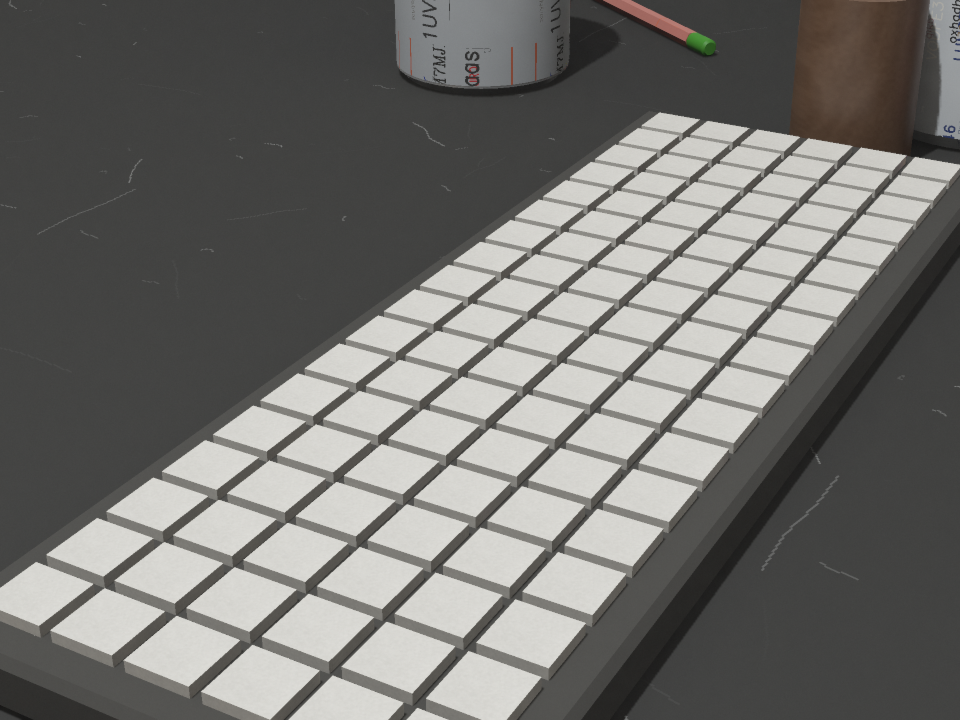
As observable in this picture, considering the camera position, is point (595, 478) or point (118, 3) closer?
point (595, 478)

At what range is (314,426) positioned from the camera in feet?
1.260

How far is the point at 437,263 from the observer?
0.474 m

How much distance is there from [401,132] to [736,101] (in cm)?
13.9

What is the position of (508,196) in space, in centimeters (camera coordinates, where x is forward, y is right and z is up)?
(55.6, 1.0, 5.8)

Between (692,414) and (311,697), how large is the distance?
0.438 ft

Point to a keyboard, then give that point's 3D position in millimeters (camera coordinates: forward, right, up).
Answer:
(498, 452), at (373, 4, -22)

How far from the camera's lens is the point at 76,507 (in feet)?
1.261

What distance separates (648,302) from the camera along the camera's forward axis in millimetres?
443

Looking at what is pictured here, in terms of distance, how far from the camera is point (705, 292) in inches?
17.78

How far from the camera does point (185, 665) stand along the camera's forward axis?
0.305 m

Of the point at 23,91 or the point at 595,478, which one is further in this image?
the point at 23,91

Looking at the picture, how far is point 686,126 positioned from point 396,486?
0.254 metres

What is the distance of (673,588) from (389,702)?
0.231 feet

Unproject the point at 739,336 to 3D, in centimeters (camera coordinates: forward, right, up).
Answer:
(42.4, 7.0, 0.6)

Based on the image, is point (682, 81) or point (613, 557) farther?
point (682, 81)

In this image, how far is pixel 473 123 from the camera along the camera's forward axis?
623 millimetres

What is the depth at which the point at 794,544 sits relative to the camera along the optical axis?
36.8 centimetres
